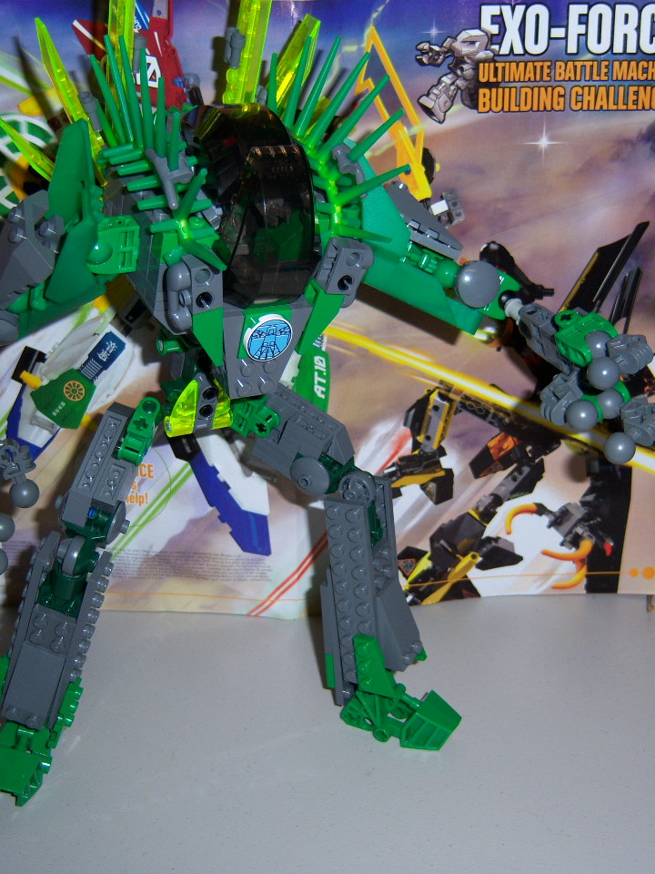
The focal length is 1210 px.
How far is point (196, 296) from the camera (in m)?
0.363
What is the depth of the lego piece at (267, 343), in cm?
39.0
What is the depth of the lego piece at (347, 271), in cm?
38.5
